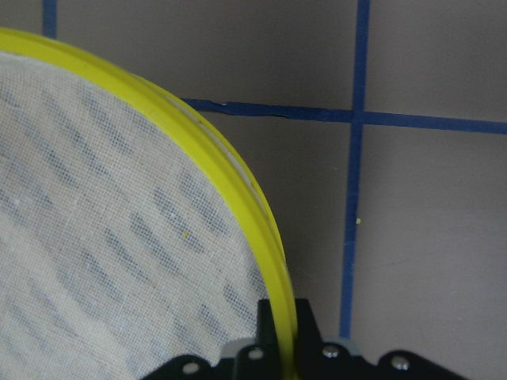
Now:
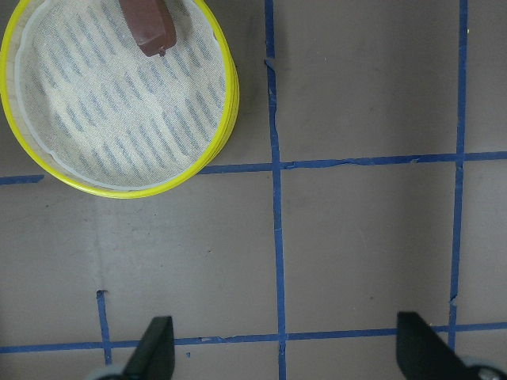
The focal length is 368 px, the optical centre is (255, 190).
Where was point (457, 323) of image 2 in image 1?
out of view
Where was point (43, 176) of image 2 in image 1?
out of view
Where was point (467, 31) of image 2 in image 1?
[356, 220]
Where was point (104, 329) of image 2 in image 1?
out of view
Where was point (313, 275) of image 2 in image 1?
out of view
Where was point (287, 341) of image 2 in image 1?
out of view
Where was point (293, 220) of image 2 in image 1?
out of view
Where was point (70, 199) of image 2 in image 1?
out of view
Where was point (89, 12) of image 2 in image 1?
out of view
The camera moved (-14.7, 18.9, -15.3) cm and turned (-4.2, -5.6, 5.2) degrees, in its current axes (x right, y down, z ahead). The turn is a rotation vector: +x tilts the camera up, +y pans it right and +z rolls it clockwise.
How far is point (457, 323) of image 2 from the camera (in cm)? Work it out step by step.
In image 1: out of view, so can't triangulate
Estimated depth ≈ 51.0 cm
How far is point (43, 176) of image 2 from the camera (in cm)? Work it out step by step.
In image 1: out of view, so can't triangulate
Estimated depth ≈ 47.9 cm
